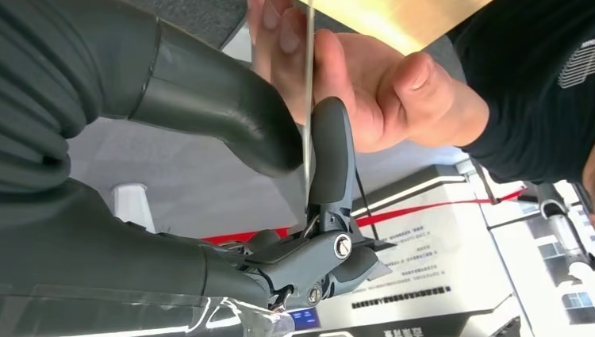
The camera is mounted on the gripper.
Question: So how far away from us is the spot at pixel column 537, row 89 in this picture?
Options: 0.683 meters | 0.399 meters
Answer: 0.683 meters

Question: Tell me the distance between the camera and the spot at pixel column 97, row 182.
Options: 5.629 meters | 7.904 meters | 2.855 meters | 4.009 meters
Answer: 2.855 meters

Question: Please verify whether the lens is less than 0.3 meters from the spot at pixel column 585, row 135.
Options: No | Yes
Answer: No

Question: which one closer to camera, the spot at pixel column 571, row 112 or the spot at pixel column 324, row 1?
Options: the spot at pixel column 324, row 1 | the spot at pixel column 571, row 112
Answer: the spot at pixel column 324, row 1

Question: How far is the spot at pixel column 562, row 34 from where the picture was taken?
Options: 0.675 meters | 1.456 meters
Answer: 0.675 meters

Question: Depth reading at the spot at pixel column 513, row 116?
Options: 0.161 meters | 0.078 meters | 0.333 meters | 0.687 meters
Answer: 0.687 meters

Question: what's the real distance the spot at pixel column 97, row 182 to the spot at pixel column 571, row 112
Options: 0.829 meters | 3.062 meters | 1.593 meters
Answer: 3.062 meters

